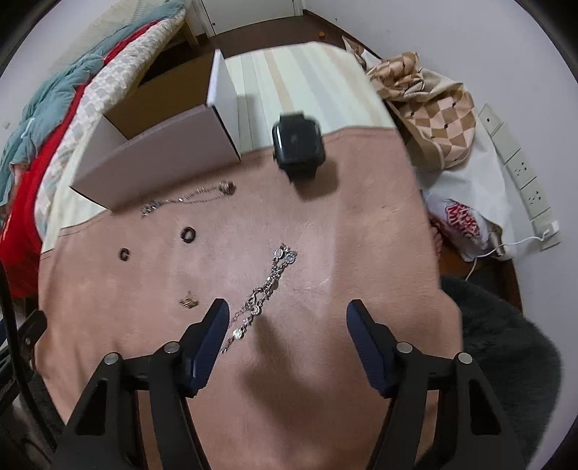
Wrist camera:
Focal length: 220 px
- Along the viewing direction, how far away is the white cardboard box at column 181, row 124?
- 137 mm.
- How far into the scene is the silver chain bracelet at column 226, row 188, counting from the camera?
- 183 mm.
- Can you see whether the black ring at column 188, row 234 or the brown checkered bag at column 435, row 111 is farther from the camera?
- The brown checkered bag.
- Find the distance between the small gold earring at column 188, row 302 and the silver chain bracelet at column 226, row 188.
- 101 mm.
